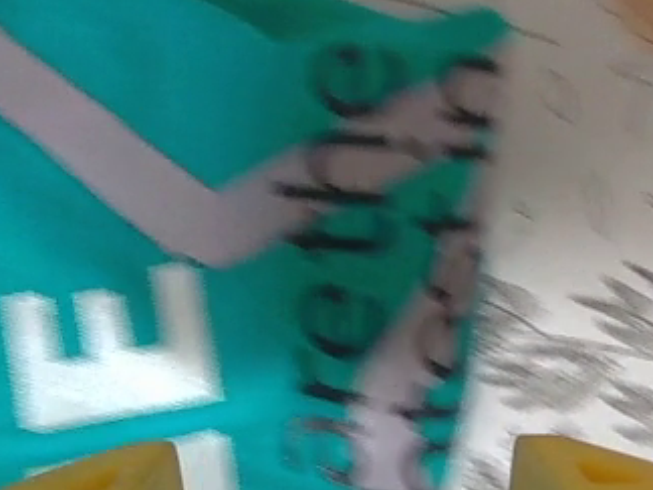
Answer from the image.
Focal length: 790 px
the point at x=426, y=454 distance from viewpoint ... 16 cm
the point at x=146, y=150 to the point at x=500, y=372 dist ... 8 cm
true distance the point at x=275, y=353 to the point at x=442, y=458 ... 4 cm
viewer distance to the point at x=212, y=295 ... 15 cm
far object the point at x=442, y=458 vs the point at x=146, y=150 ... The point at x=442, y=458
depth to the point at x=275, y=353 ... 15 cm
